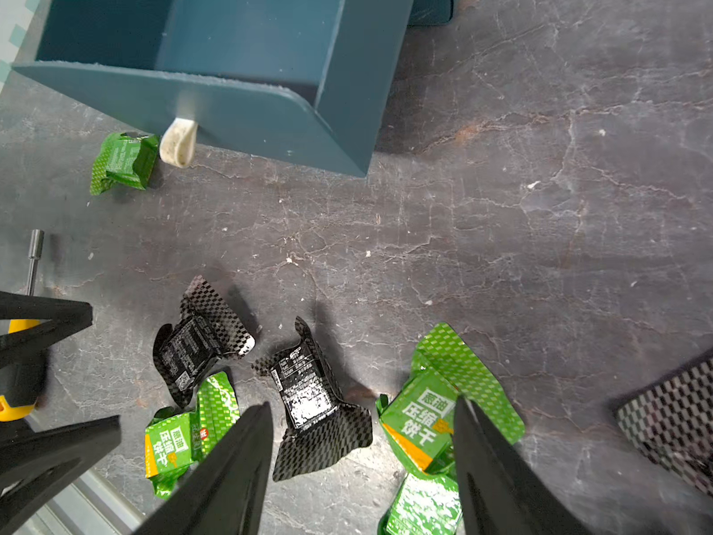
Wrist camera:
How far must I translate sideways so my jaws align with the metal shaft? (in cm) Round it. -> Left by 36 cm
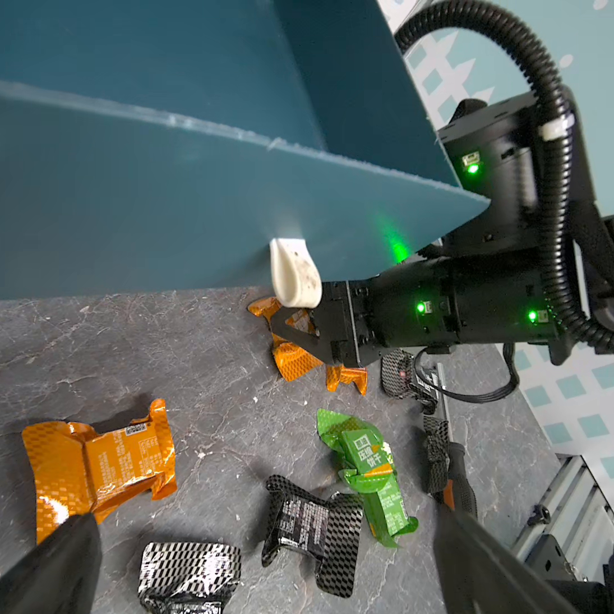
How far must I translate sideways so my jaws align with the green cookie packet at 355,440? (in cm) Round it. -> Right by 8 cm
